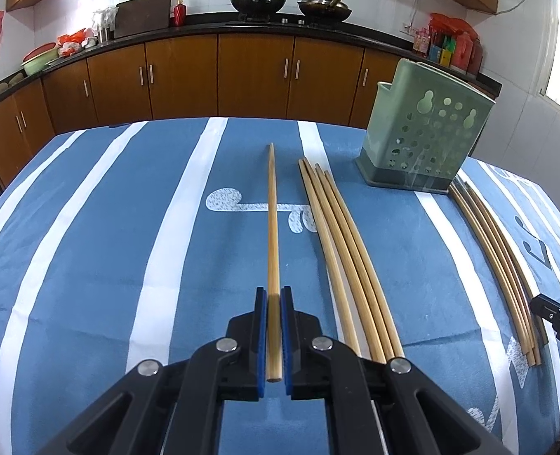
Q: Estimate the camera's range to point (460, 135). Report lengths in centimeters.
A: 21.5
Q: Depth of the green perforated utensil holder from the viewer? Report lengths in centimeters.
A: 21.3
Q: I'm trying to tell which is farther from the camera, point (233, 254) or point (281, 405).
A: point (233, 254)
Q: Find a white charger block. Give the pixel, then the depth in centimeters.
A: White charger block not visible.
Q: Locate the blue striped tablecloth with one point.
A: (101, 228)
